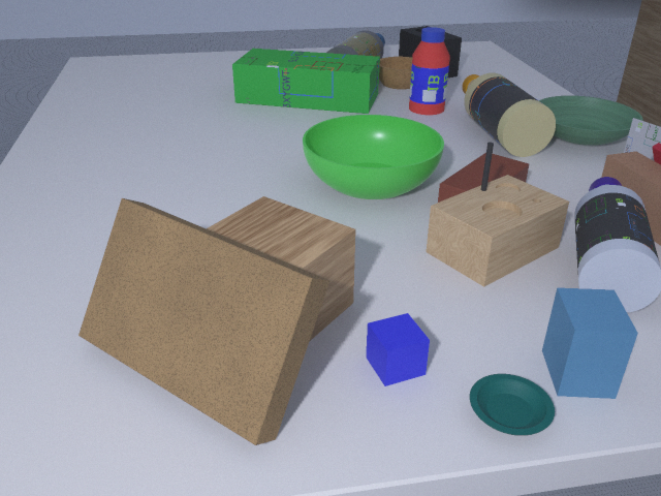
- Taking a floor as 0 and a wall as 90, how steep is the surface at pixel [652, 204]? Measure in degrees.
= 90
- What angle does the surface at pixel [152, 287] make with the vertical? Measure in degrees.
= 33
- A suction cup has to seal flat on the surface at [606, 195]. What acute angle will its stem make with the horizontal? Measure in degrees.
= 71
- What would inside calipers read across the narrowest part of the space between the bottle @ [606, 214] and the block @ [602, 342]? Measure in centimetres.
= 5.3
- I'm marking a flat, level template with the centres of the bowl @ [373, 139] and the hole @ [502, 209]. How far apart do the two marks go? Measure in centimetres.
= 18.1
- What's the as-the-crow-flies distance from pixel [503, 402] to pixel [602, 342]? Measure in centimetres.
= 7.2
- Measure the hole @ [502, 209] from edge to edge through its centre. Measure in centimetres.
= 3.3
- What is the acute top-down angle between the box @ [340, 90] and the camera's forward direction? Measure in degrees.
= 78
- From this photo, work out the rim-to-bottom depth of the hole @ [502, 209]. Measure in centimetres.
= 0.7
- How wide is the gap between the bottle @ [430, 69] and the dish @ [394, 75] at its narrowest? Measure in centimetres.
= 5.3
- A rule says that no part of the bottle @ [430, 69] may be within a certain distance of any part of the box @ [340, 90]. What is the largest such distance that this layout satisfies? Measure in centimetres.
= 5.1
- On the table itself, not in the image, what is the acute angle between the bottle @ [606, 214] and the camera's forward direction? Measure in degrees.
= 17
